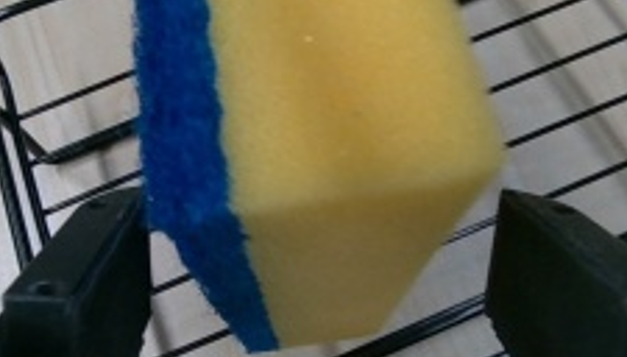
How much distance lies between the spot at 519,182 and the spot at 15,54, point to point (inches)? 7.8
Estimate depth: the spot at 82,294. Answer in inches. 2.7
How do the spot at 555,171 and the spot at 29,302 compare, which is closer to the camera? spot at 29,302
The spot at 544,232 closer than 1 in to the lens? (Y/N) N
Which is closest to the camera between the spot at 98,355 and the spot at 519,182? spot at 98,355
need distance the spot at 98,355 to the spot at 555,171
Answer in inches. 6.9
